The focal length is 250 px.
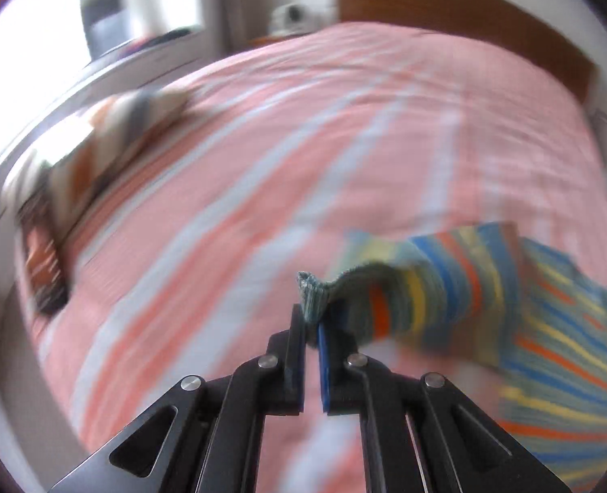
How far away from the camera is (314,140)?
0.307 meters

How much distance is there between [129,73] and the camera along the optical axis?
3.537 feet

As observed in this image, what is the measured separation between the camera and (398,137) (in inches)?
12.54

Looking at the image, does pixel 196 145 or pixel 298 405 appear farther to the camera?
pixel 196 145

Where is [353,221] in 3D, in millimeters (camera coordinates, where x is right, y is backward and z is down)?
(47, -232, -24)

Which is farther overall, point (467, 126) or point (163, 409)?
point (467, 126)

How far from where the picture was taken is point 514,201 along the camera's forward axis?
0.256m

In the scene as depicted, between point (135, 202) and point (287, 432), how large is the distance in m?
0.287

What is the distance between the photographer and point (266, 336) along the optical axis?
17.2 centimetres

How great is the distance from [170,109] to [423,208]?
40.9cm

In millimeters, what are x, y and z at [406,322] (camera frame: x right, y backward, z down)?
(59, -130, 44)

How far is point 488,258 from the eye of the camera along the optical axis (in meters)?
0.144

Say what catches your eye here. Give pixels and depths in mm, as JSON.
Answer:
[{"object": "blurred bed", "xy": [238, 175], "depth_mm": 271}]

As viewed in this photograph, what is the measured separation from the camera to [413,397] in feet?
0.203

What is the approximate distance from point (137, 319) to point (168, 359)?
0.047m

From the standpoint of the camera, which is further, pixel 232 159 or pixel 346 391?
pixel 232 159

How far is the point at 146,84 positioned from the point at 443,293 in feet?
6.585

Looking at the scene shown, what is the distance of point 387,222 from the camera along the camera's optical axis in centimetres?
23.1
